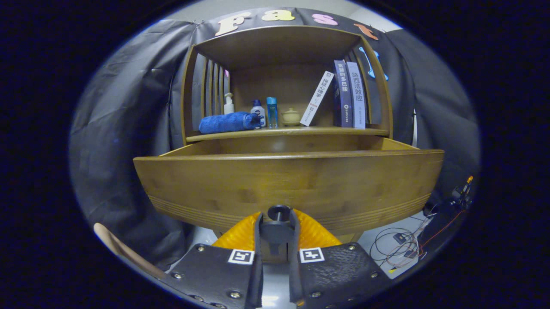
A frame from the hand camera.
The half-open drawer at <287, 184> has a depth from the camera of 13.8cm.
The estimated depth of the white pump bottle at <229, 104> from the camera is 52.6cm.
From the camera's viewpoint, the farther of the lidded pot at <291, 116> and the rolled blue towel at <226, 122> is the lidded pot.
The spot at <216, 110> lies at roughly 48.0cm from the camera.
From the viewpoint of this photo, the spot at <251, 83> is 57.6cm away.
